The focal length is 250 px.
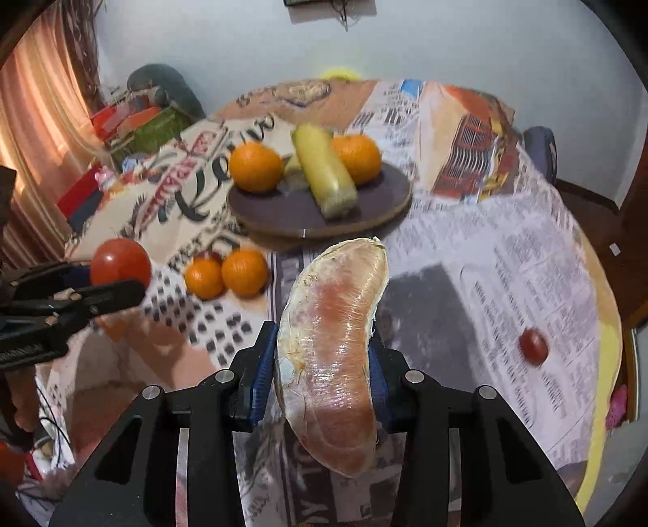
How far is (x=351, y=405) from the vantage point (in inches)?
3.38

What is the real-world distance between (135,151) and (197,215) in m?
1.343

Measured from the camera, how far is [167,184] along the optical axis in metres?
0.327

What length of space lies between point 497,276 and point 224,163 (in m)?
0.370

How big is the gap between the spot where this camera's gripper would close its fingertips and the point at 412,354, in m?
0.064

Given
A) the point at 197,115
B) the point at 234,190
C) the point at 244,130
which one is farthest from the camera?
the point at 197,115

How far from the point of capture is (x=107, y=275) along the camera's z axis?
116mm

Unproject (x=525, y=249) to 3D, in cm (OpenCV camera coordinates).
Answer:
(19.1, -1.8, 17.0)

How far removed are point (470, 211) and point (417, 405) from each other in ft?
0.696

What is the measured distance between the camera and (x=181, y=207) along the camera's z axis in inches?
11.42

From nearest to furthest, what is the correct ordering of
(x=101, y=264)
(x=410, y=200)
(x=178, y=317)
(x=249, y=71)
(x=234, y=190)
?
(x=101, y=264)
(x=178, y=317)
(x=410, y=200)
(x=234, y=190)
(x=249, y=71)

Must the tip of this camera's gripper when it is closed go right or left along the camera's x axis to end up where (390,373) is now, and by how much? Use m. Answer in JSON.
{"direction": "right", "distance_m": 0.025}

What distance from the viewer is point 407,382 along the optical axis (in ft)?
0.239

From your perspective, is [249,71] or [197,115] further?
[197,115]

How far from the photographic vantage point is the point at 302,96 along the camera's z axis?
44.3 cm

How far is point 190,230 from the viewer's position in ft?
0.853

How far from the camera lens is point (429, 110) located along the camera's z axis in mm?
334

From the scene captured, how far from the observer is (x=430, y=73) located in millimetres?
827

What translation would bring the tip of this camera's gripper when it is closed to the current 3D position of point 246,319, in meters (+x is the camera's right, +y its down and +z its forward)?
(-0.054, 0.001, 0.049)

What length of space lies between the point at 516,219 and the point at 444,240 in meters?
0.095

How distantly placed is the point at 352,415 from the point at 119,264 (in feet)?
0.501

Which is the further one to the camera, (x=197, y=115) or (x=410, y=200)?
(x=197, y=115)

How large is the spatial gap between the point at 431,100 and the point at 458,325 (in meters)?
0.414

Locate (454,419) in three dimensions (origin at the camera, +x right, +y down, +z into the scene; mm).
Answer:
(44, 49, 61)

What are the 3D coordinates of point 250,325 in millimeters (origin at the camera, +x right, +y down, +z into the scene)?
(-48, 41, 174)

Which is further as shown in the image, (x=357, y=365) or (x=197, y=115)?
(x=197, y=115)

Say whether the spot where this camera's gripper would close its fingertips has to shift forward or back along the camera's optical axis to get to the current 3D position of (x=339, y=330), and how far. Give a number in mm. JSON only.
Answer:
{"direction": "back", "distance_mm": 29}
